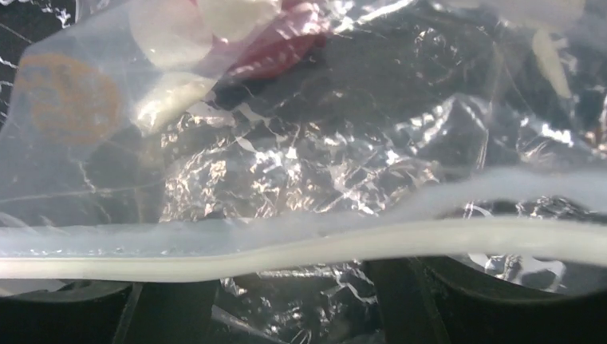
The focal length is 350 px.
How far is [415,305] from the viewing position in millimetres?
89

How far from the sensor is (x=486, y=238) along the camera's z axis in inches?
5.89

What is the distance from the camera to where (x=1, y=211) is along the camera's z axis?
15.7 centimetres

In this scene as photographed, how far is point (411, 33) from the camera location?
0.195 meters

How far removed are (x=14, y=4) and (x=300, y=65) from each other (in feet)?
0.546

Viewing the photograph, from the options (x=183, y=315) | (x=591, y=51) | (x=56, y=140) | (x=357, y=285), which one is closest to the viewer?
(x=183, y=315)

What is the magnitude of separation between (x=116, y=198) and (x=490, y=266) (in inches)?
7.02

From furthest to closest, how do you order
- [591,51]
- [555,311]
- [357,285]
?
[591,51] → [357,285] → [555,311]

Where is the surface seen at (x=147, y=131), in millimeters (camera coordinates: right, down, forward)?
(-79, -21, 175)

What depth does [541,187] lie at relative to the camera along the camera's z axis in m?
0.167

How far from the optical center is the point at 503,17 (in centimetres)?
19.7

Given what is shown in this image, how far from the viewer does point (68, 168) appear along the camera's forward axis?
166 millimetres

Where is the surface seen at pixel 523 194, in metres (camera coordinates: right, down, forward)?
(0.106, 0.011, 0.166)

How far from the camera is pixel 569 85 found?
0.609 feet

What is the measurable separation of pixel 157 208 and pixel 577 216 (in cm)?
20.2

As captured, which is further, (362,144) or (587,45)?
(587,45)

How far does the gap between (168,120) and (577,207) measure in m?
0.206

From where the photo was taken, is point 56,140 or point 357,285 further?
point 56,140

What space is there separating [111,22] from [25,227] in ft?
0.378

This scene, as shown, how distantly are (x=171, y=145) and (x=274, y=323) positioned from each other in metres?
0.099

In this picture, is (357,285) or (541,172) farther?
(541,172)

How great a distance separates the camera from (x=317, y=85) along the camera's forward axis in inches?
7.25

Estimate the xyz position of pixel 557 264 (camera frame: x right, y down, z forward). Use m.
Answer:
(0.117, 0.042, 0.156)
